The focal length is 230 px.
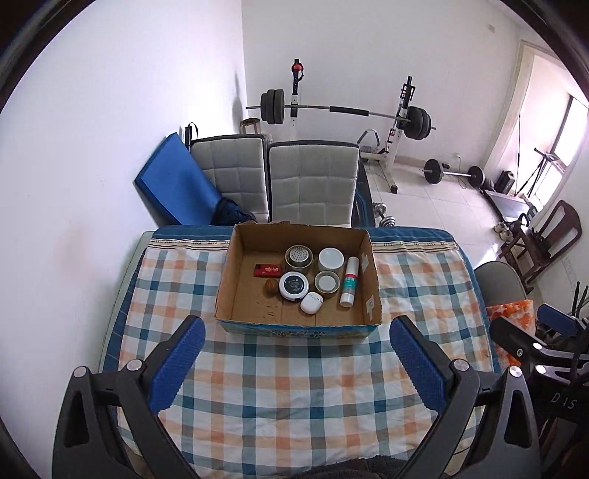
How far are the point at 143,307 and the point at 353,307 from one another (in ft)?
1.836

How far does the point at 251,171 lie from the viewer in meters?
0.994

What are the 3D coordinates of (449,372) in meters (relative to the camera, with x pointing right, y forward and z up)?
(0.059, 0.063, -0.047)

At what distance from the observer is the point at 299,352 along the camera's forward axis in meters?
0.464

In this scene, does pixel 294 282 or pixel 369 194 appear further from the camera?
pixel 369 194

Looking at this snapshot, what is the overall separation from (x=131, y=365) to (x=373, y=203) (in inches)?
72.68

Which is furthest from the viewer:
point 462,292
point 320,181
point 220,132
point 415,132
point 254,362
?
point 415,132

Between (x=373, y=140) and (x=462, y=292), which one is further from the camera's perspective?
(x=373, y=140)

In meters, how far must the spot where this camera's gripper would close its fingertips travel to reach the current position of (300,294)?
0.403

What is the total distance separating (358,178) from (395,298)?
1443 mm

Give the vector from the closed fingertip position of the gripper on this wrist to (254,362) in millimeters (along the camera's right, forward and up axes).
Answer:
(-90, 316, -210)

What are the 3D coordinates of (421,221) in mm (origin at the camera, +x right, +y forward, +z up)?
(1105, 1759, 257)

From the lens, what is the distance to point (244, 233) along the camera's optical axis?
57.0 centimetres

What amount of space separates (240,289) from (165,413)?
0.373m

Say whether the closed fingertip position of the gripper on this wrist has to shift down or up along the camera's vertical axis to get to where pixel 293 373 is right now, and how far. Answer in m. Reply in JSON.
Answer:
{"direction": "down", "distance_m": 0.227}

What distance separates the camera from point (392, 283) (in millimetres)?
572

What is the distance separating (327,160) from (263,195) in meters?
0.367

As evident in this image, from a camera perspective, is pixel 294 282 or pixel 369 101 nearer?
pixel 294 282

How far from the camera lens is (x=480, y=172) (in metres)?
1.997

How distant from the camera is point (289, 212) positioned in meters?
1.056

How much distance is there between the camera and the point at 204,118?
106.9 centimetres

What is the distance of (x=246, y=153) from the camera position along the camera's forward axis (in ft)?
3.069

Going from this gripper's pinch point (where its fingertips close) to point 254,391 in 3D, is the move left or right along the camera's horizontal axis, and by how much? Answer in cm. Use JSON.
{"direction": "left", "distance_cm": 8.7}

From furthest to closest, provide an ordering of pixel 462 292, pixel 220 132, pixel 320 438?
pixel 220 132
pixel 462 292
pixel 320 438

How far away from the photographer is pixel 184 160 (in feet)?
2.675

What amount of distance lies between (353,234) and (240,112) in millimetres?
1742

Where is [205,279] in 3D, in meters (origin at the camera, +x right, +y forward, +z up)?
(-0.241, 0.566, -0.076)
